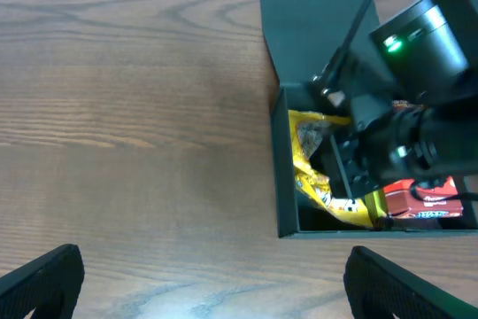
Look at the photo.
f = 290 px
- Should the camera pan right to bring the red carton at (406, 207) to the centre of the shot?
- Yes.
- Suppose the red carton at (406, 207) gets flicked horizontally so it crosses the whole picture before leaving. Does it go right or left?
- Left.
